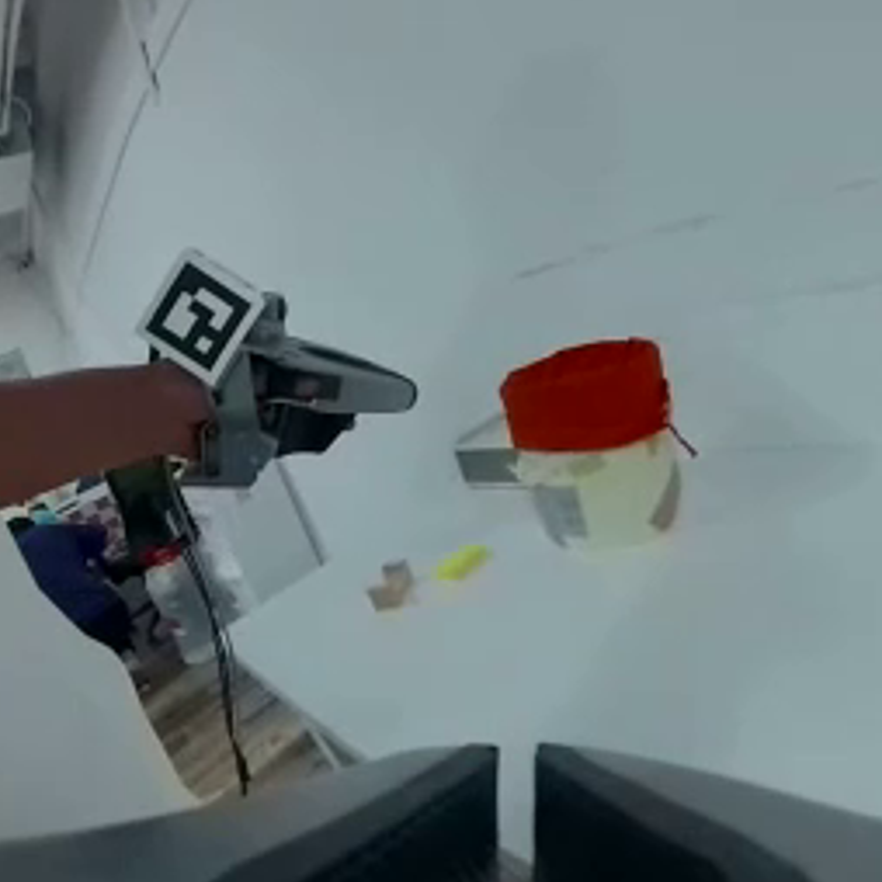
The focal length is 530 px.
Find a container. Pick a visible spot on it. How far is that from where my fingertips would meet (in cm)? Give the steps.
Where the fingertips would meet: pixel (483, 742), depth ≈ 10.7 cm
Container: pixel (588, 414), depth ≈ 50.6 cm
Ahead = object depth - fingertip depth = 50.6 - 10.7 = 39.9 cm
Right of the fingertips ≈ 7.8 cm
Down from the fingertips ≈ -13.1 cm
Straight-line distance = sqrt(ahead^2 + right^2 + down^2) = sqrt(39.9^2 + 7.8^2 + (-13.1)^2) = 42.7 cm
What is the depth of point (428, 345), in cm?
99.4
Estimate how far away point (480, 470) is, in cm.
82.4
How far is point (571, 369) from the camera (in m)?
0.635
